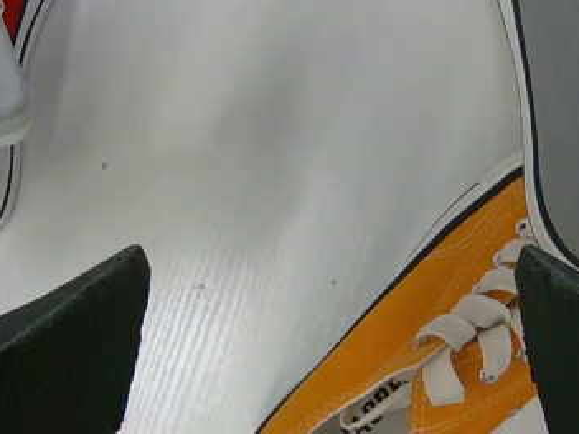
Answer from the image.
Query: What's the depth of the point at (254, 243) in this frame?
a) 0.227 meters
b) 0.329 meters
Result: b) 0.329 meters
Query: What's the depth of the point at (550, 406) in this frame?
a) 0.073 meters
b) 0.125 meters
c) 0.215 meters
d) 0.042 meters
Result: b) 0.125 meters
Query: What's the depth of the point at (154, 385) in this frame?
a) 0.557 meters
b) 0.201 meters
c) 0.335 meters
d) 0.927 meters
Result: c) 0.335 meters
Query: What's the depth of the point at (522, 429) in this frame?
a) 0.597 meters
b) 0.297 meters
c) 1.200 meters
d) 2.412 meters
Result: b) 0.297 meters
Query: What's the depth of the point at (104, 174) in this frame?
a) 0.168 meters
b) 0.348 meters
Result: b) 0.348 meters
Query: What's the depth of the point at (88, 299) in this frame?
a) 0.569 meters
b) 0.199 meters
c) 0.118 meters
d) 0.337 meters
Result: c) 0.118 meters
